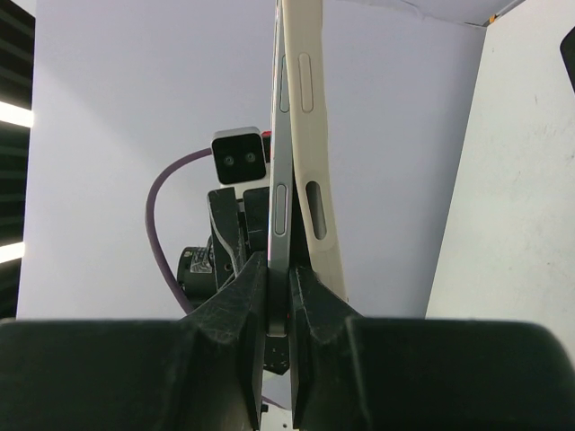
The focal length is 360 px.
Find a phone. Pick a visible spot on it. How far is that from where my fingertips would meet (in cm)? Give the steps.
Where the fingertips would meet: at (278, 258), depth ≈ 14.9 cm
Phone: at (302, 15), depth ≈ 11.1 cm
Forward = object depth - fingertip depth = 11.1 - 14.9 = -3.8 cm
Right of the fingertips ≈ 0.8 cm
Down from the fingertips ≈ -8.2 cm
Distance = √(forward² + right² + down²) = √((-3.8)² + 0.8² + (-8.2)²) = 9.1 cm
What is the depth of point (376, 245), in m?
0.805
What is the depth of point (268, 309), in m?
0.120
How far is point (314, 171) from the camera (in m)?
0.114
